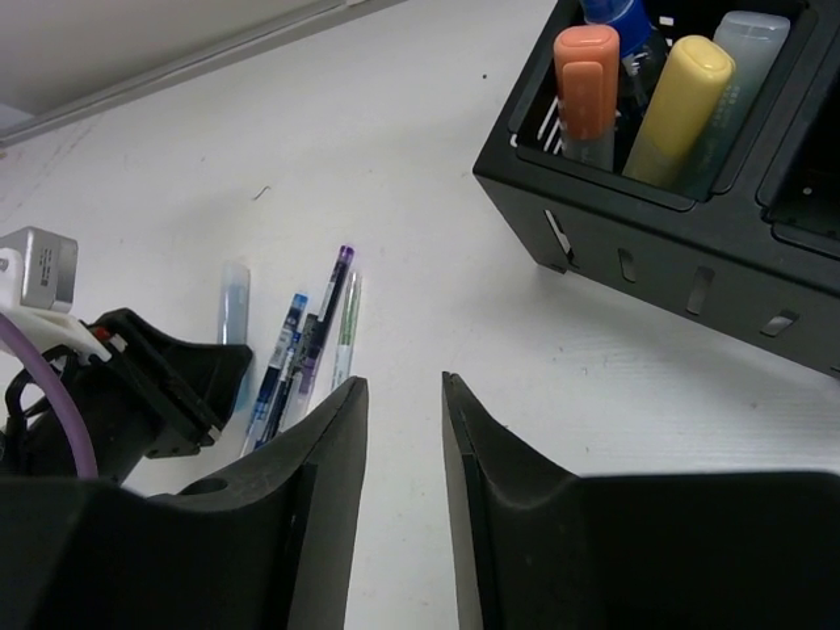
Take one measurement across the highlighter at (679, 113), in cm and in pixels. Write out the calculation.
Real size ≈ 2.3 cm
Edges: (651, 100), (704, 126)
Size in the image = √((704 − 651)² + (126 − 100)²) = 59 px
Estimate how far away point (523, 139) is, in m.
0.21
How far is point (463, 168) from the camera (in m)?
0.36
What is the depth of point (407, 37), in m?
0.40
